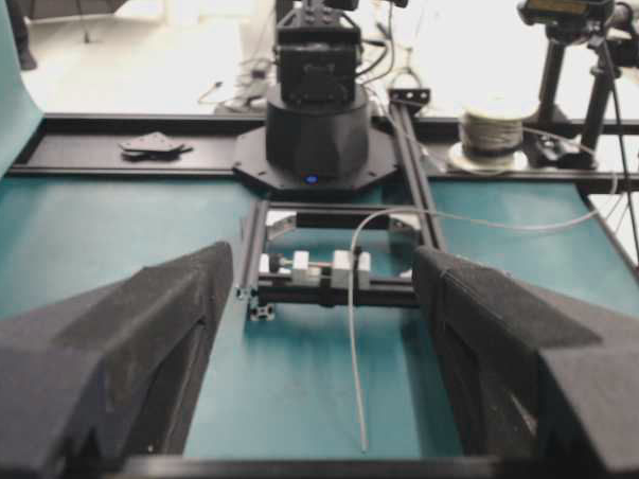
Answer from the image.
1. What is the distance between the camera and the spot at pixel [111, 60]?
2.929 m.
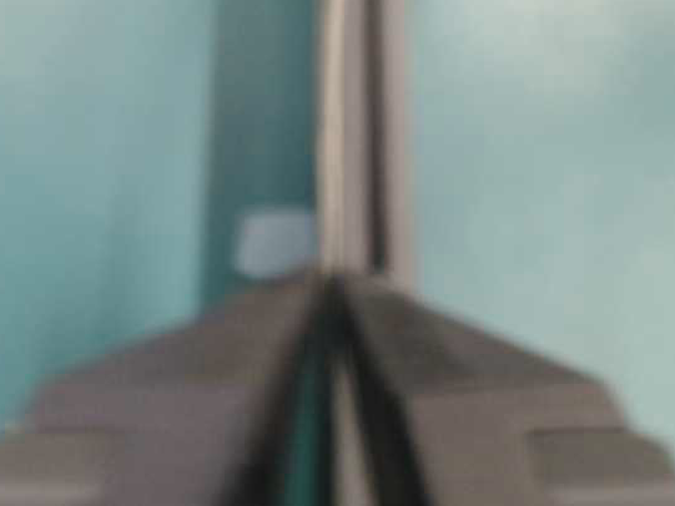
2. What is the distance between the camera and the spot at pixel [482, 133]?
0.255 m.
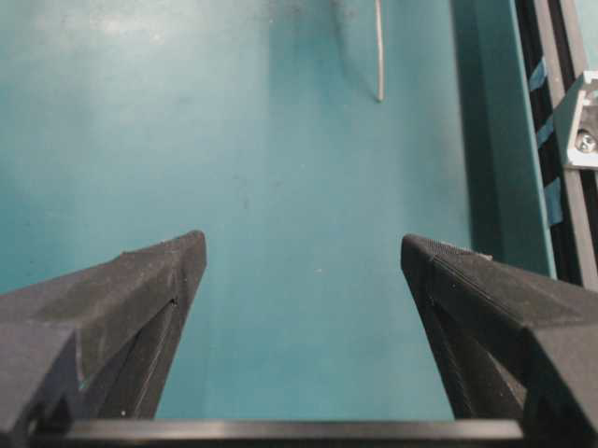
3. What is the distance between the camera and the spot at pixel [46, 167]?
0.276 m.
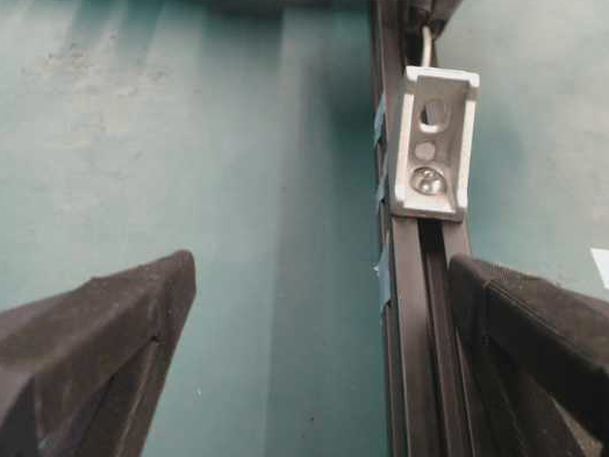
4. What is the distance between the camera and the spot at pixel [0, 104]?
0.271 m.
